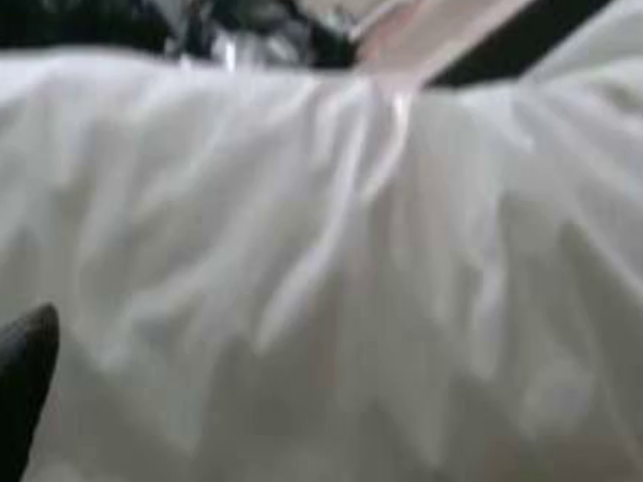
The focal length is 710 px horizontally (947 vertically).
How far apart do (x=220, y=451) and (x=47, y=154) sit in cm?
14.3

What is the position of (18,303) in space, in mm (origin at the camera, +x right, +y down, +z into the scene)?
(-149, 23, 347)

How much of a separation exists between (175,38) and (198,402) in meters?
0.703

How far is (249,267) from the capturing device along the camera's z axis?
1.197 feet

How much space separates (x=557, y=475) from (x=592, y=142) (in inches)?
5.85

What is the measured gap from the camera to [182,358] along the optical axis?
35.5 cm

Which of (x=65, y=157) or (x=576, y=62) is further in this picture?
(x=576, y=62)

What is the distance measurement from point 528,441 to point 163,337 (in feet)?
0.662

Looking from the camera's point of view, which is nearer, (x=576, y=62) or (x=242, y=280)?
(x=242, y=280)

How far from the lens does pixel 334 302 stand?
36.8 centimetres

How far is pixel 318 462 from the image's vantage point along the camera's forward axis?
0.369 m

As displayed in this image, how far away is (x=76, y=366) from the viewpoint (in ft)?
1.142

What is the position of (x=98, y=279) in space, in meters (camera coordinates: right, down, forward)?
(-0.111, 0.015, 0.354)

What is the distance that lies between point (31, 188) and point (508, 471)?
0.276m

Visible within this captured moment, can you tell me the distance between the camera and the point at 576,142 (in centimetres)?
42.8

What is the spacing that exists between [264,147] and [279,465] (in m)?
0.127

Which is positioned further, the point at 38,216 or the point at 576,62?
the point at 576,62

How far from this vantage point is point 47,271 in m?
0.351

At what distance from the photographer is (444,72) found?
0.520 meters

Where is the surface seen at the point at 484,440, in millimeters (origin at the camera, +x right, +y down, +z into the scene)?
(88, 82, 385)

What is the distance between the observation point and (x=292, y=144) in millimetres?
392
